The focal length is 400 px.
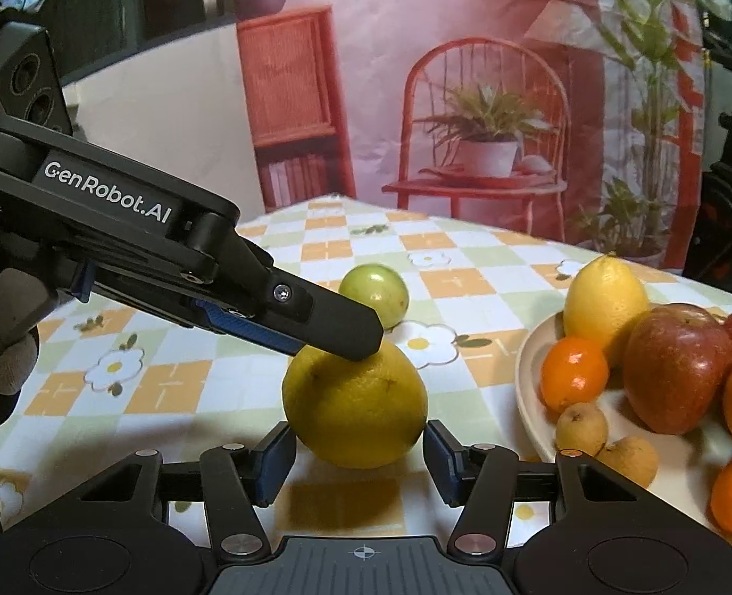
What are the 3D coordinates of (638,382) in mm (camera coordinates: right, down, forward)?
(128, 37, 151)

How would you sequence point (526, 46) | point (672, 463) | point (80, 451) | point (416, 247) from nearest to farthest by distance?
point (672, 463) < point (80, 451) < point (416, 247) < point (526, 46)

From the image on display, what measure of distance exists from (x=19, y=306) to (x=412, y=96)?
837 mm

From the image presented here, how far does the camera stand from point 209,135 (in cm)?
106.6

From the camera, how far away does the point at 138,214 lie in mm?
74

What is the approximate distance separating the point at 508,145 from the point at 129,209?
90.8cm

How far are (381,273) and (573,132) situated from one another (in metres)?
0.83

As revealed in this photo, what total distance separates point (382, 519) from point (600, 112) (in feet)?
3.35

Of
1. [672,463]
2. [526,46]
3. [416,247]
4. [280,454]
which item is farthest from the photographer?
[526,46]

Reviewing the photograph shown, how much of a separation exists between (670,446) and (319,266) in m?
0.33

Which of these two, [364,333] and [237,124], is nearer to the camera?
[364,333]

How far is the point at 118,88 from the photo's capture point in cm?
95.8

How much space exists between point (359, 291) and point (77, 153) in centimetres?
20.1

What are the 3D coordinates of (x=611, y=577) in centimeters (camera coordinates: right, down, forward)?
(3.6, 3.9, 3.8)

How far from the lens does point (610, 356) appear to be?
0.18 metres

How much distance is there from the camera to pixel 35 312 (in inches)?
3.95

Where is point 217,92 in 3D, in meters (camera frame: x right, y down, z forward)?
(-0.431, -0.616, 1.009)

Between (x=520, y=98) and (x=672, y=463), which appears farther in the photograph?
(x=520, y=98)

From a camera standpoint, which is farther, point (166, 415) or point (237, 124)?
point (237, 124)

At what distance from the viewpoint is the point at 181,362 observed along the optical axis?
25.9 cm

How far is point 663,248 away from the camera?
932mm

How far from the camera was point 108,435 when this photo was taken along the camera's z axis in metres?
0.19

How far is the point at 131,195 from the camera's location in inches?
2.88
